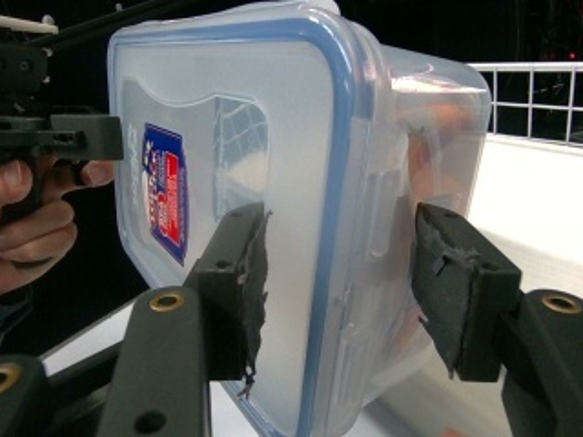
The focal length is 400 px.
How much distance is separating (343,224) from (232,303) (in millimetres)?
28

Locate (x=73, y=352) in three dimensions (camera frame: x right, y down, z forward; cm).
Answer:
(-29.8, 18.3, 54.5)

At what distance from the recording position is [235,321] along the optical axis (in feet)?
0.238

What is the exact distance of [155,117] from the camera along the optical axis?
195 millimetres

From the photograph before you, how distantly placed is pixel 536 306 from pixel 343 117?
0.049m

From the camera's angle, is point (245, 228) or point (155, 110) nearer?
point (245, 228)

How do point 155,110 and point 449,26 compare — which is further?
point 449,26

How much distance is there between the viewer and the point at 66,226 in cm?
28.1

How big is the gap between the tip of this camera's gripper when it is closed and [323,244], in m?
0.026

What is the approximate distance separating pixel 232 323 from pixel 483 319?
0.046 meters

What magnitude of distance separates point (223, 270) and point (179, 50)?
5.04 inches

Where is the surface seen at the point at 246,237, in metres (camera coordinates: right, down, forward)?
(-0.009, 0.004, 0.084)

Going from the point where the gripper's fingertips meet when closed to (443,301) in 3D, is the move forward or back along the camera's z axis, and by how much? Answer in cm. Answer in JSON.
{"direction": "back", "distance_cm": 2.8}

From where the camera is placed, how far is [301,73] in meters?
0.085

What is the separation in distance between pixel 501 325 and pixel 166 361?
0.188ft

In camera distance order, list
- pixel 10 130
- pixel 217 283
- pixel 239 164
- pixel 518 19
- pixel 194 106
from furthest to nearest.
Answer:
1. pixel 518 19
2. pixel 10 130
3. pixel 194 106
4. pixel 239 164
5. pixel 217 283

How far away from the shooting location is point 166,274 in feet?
0.691

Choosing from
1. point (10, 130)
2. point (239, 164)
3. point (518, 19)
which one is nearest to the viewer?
point (239, 164)

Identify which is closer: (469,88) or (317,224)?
(317,224)

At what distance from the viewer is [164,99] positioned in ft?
0.604

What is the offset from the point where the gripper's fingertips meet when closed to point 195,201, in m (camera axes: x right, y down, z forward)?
(-0.053, -0.014, 0.062)

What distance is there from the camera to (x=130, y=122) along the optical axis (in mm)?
223

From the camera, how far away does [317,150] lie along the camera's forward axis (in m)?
0.085

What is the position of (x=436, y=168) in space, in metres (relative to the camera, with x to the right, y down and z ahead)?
(0.044, -0.015, 0.118)

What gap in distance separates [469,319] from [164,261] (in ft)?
0.561

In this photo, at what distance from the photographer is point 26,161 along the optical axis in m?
0.230

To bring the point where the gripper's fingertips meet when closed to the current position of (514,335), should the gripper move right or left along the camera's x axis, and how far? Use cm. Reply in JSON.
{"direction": "right", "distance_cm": 2.7}
